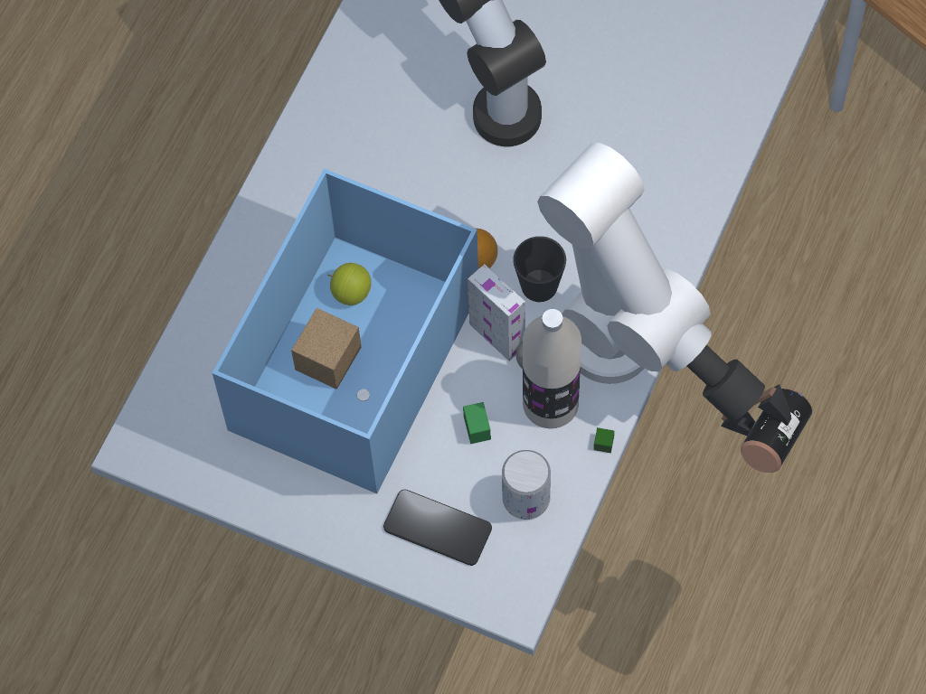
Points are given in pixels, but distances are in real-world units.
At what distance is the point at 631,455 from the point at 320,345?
1011 mm

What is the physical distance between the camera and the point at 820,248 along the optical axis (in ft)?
16.477

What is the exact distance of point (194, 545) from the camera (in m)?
4.794

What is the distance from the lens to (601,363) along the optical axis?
4044 mm

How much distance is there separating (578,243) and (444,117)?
635 mm

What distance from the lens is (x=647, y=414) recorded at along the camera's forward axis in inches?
192.30

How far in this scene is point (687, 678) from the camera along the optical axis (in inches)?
183.72

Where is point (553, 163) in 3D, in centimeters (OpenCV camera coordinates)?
(14.9, -30.2, 423.5)

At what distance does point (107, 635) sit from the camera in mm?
4725

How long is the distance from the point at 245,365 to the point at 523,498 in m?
0.478

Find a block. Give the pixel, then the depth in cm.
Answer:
(477, 423), 399.9 cm

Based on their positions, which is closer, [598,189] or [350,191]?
[598,189]

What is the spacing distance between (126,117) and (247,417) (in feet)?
4.578

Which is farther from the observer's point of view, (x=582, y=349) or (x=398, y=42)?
(x=398, y=42)

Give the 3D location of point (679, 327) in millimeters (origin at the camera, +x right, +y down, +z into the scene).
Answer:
(317, -28, 3785)

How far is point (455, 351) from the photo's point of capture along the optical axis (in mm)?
4098

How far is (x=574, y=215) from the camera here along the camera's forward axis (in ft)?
11.977

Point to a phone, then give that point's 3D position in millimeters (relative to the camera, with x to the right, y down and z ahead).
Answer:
(438, 527), at (-38, 277, 3965)
